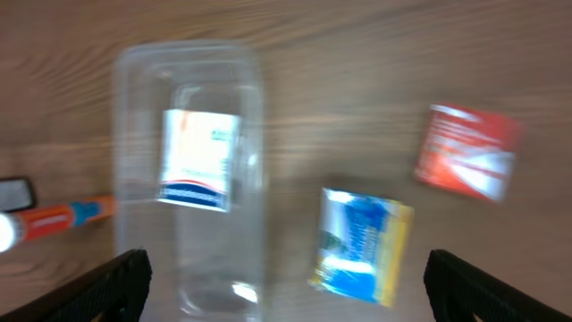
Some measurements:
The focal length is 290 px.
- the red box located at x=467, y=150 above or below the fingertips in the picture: Above
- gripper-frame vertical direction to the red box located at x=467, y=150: Down
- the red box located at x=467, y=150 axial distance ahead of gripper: 20.6 centimeters
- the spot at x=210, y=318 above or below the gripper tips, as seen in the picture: Below
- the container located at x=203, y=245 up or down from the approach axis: Down
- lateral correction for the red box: Right
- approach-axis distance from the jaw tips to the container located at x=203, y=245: 21.8 centimeters
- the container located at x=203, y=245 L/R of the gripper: Left
